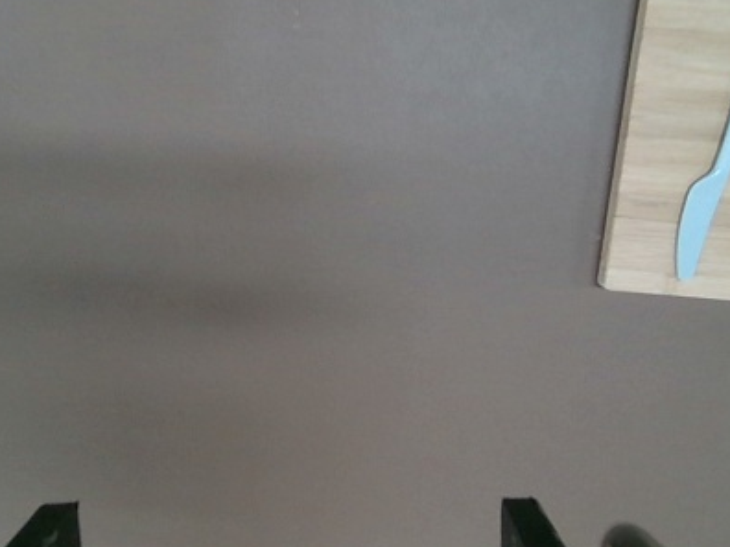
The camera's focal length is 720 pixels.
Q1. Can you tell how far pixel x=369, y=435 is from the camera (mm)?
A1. About 572 millimeters from the camera.

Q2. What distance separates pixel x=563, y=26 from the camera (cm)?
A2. It's about 50.0 centimeters away.

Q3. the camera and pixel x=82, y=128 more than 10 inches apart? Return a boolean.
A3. true

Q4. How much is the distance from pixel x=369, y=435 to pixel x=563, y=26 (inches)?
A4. Roughly 13.4 inches.

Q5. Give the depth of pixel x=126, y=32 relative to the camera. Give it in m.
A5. About 0.499 meters from the camera.

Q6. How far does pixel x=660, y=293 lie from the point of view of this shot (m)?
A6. Its depth is about 0.535 meters.

